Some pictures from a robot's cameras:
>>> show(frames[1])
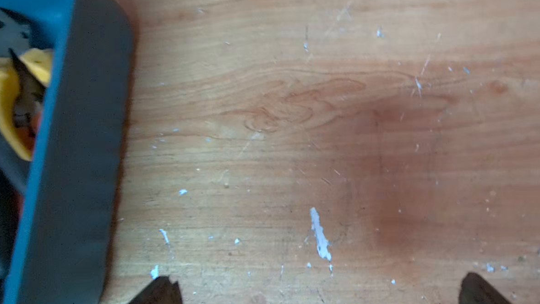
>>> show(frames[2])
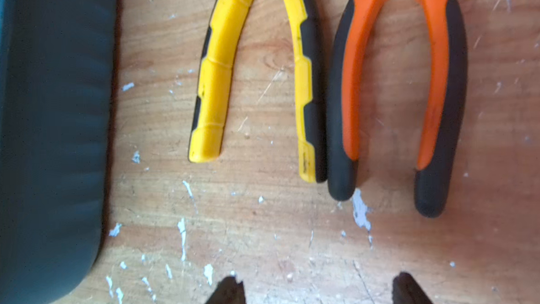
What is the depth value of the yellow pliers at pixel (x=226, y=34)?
about 0.161 m
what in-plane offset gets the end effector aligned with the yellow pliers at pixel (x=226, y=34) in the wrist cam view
0.049 m to the left, 0.051 m up
